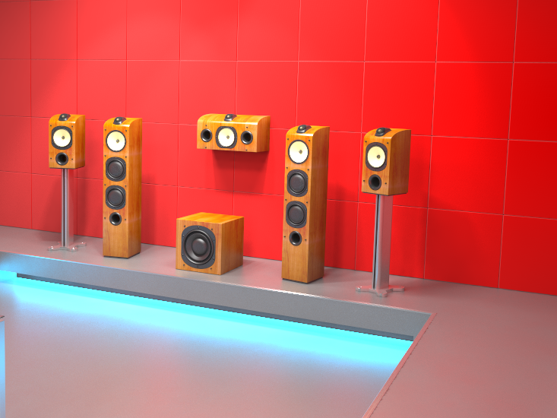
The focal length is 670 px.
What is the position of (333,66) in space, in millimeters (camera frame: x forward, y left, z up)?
(4782, -398, 1021)

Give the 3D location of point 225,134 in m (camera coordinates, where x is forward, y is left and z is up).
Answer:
(4.95, 0.39, 0.55)

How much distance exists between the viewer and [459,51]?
443 cm

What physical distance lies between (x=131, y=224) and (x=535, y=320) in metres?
2.88

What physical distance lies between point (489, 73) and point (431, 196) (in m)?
0.91

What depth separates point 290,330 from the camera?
14.2 ft

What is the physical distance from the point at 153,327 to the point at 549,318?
239 cm

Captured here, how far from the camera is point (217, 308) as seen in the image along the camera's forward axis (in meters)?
4.72

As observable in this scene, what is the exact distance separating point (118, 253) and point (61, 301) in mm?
528

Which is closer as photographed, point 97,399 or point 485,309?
point 97,399

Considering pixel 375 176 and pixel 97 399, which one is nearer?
pixel 97 399

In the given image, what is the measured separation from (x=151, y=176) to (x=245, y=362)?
87.2 inches

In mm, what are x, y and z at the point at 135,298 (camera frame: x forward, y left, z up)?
(4930, 1034, -645)

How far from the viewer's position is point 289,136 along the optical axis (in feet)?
14.5

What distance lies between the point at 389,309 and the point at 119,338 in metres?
1.62

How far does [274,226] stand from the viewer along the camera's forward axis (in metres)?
5.12

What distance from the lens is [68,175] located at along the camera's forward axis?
206 inches

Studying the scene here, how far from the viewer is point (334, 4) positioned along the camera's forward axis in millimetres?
4720

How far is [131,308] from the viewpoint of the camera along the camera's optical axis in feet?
15.4

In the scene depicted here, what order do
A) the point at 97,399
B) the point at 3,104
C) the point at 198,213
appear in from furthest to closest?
the point at 3,104
the point at 198,213
the point at 97,399

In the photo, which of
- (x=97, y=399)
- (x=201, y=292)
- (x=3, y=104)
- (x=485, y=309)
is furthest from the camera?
(x=3, y=104)

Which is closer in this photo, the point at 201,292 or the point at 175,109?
the point at 201,292

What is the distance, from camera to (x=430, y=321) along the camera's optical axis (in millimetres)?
3786
